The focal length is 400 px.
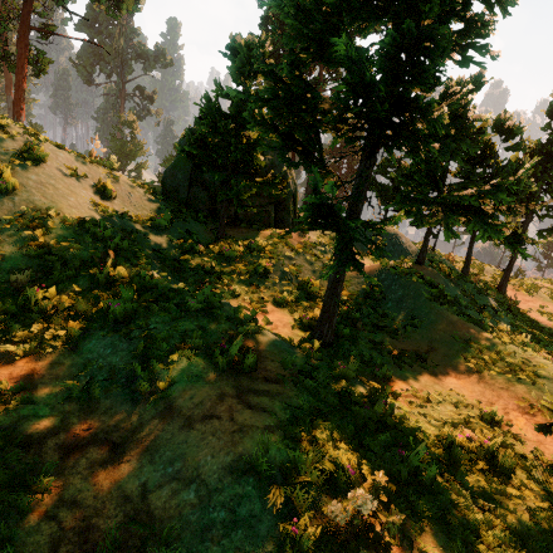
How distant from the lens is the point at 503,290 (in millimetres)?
23701

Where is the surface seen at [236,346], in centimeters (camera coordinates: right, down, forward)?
(-59, 104, 611)

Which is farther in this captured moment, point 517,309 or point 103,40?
point 103,40

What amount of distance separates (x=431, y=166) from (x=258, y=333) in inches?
322

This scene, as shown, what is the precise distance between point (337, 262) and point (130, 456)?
3.97 metres

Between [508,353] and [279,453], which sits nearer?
[279,453]

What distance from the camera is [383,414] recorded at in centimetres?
634

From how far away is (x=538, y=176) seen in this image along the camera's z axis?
21075mm

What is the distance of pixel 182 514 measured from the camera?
4.28 m

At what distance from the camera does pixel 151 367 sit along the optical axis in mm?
5918

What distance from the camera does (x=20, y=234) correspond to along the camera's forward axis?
8.42 metres

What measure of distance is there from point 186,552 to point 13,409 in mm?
3088

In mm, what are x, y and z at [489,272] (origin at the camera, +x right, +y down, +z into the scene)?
(14013, -322, 26349)

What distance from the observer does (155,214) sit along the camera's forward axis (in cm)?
1254

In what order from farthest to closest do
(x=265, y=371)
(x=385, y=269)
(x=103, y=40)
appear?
(x=103, y=40)
(x=385, y=269)
(x=265, y=371)

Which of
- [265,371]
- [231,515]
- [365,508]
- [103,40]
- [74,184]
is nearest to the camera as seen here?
[365,508]

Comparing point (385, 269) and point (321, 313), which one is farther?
point (385, 269)

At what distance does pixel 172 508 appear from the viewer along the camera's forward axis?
4.32 m

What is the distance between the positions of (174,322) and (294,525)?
3.69 meters

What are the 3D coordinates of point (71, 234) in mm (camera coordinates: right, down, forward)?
(-4535, -941, 8887)

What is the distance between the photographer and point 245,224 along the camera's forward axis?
15045 millimetres

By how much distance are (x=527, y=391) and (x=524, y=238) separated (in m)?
3.44

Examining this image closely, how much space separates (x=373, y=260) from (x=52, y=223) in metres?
13.1
